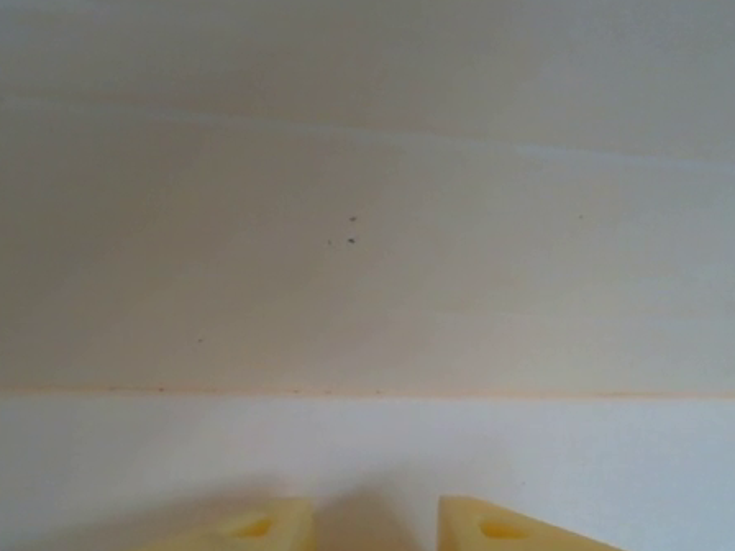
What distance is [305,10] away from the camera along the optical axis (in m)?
0.062

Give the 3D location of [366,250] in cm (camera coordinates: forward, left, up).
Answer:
(8.5, 0.0, 0.3)

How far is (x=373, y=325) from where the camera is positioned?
97 mm

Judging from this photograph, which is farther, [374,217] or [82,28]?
[374,217]

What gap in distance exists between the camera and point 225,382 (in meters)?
0.102

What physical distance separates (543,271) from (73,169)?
0.063 meters

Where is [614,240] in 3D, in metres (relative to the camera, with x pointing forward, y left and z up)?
(0.090, -0.034, 0.005)

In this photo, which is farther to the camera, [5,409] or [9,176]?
[5,409]

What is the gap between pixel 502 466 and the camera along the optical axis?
0.107m

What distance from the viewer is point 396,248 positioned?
86 mm

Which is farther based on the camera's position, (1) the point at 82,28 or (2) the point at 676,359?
(2) the point at 676,359

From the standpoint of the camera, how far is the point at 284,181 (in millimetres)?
76

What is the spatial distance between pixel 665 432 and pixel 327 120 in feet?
0.284

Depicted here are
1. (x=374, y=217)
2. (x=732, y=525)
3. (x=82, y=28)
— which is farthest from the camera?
(x=732, y=525)

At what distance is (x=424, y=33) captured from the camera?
0.215 feet

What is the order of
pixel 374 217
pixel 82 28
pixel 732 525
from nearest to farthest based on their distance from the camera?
1. pixel 82 28
2. pixel 374 217
3. pixel 732 525

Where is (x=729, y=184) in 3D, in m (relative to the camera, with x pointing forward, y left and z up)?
(0.084, -0.047, 0.012)

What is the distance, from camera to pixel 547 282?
94 mm

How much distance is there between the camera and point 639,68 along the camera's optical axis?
71 millimetres

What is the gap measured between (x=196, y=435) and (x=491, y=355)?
4.9 centimetres

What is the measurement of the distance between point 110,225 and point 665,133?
0.222ft

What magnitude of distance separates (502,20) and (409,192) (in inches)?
0.89

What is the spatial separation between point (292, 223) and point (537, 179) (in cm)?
3.1
